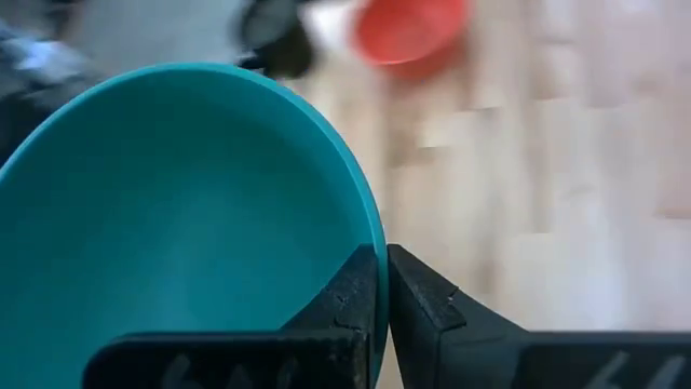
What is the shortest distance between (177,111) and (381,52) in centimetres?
39.5

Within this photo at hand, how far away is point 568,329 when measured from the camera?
1.036ft

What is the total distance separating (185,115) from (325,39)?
49.7 centimetres

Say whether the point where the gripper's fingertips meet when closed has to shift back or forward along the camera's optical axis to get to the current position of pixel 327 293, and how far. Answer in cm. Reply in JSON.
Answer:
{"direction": "back", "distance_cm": 3.7}

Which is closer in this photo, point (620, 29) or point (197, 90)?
point (197, 90)

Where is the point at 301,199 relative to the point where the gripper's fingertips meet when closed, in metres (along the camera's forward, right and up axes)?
(0.038, -0.030, 0.018)

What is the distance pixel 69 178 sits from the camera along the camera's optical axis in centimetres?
14.3

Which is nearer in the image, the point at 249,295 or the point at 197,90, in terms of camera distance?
the point at 197,90

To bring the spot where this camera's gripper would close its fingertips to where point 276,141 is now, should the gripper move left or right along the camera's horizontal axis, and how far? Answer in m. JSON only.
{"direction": "left", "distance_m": 0.039}

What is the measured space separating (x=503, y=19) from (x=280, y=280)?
1.516ft

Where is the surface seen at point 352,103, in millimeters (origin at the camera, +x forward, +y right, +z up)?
(509, 6, 138)

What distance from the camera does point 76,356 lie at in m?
0.145

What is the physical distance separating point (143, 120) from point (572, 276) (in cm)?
36.4

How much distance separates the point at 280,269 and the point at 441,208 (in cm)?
28.4

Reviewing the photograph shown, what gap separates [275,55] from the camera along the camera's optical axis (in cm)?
51.6

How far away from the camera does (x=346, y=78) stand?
1.745 feet

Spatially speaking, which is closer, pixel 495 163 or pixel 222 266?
pixel 222 266

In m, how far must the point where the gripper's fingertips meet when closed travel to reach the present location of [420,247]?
0.299

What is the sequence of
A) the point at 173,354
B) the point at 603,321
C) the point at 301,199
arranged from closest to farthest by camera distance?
the point at 173,354 < the point at 301,199 < the point at 603,321

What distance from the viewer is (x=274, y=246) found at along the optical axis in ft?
0.511

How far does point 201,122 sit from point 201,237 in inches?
2.08

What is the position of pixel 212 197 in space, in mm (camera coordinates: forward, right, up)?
(159, -62, 0)

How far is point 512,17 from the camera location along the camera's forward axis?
0.447m

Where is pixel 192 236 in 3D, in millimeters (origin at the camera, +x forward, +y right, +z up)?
(161, -72, -18)

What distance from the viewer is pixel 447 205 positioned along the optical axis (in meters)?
0.400

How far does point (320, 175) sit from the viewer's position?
0.137m

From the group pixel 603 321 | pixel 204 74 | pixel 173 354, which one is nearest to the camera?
pixel 173 354
